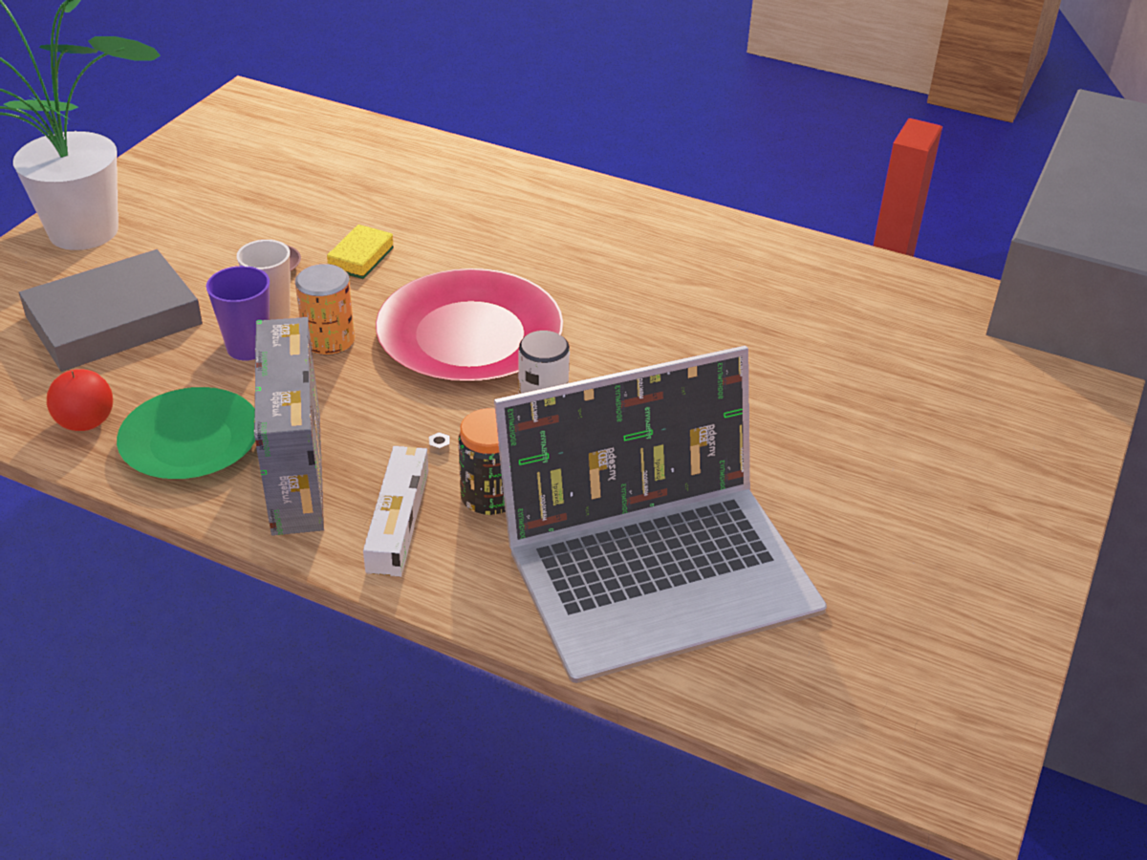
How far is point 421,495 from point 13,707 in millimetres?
1252

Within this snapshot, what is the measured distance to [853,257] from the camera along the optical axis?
85.59 inches

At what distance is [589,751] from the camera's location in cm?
251.2

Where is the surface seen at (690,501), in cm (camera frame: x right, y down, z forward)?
(14.6, 8.9, 172.6)

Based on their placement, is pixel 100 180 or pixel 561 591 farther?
pixel 100 180

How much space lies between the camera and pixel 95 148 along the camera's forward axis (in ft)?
6.910

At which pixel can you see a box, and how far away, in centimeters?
[396, 511], 166.4 centimeters

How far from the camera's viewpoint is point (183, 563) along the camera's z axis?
2837mm

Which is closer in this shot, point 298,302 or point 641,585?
point 641,585

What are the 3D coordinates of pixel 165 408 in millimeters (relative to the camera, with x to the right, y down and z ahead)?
(-542, -29, 1840)

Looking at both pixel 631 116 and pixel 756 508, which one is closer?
pixel 756 508

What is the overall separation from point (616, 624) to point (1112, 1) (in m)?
3.823

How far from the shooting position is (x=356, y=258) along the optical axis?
208.9 centimetres

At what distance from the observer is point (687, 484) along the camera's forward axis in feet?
5.623

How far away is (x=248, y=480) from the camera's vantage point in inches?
69.18

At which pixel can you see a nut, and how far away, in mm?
(437, 446), 1794 mm

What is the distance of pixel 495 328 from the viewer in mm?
2005

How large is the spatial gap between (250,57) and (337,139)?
2.342 metres

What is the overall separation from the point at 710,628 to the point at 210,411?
0.739 metres
